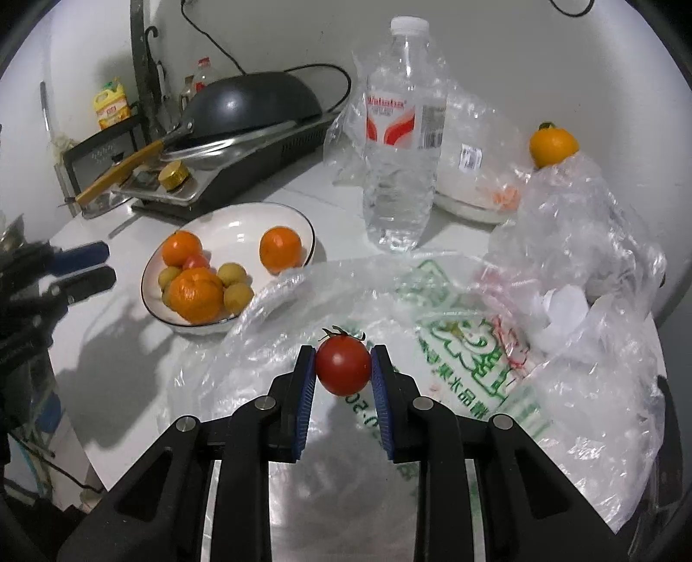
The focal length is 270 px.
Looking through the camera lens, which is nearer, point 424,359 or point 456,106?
point 424,359

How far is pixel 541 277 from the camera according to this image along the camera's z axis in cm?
15.5

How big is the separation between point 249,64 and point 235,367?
2.528 feet

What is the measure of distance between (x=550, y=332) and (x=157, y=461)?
21.1cm

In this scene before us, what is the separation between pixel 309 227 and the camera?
24.6cm

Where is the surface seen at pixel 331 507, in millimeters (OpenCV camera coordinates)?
(-6, 127, 110)

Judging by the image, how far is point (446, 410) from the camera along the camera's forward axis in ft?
0.239

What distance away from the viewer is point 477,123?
0.793 ft

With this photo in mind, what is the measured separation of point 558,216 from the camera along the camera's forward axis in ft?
0.463

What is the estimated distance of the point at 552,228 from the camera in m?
0.146

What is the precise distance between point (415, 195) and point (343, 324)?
0.130 meters

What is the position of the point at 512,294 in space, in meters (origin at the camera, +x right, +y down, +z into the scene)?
(0.115, 0.008, 0.154)

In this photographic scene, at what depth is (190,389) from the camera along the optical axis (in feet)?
0.522

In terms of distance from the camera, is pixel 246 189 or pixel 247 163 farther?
pixel 246 189

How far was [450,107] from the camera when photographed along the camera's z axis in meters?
0.245

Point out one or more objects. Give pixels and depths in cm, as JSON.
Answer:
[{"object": "bag", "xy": [454, 346], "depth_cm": 18.6}]

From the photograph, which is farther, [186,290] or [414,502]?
[186,290]

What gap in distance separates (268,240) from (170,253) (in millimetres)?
105
